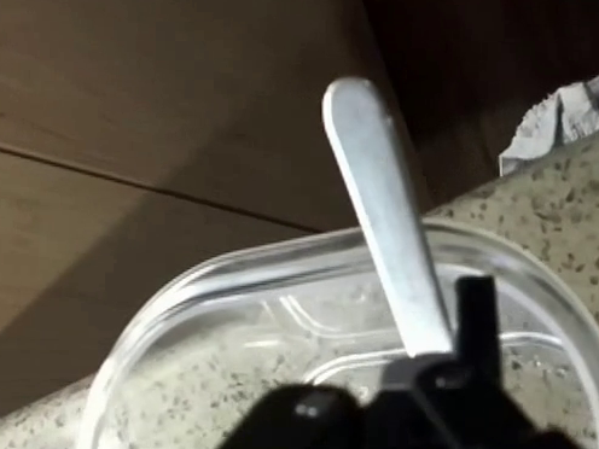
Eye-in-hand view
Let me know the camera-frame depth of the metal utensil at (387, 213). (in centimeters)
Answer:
17.0 cm
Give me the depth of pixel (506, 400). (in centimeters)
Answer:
11.8 cm
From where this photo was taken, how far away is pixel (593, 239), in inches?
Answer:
8.4 in
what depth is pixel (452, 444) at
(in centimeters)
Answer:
10.7 cm
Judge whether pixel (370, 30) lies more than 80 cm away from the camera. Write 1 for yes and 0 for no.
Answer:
1
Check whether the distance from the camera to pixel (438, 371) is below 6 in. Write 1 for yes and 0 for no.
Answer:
1
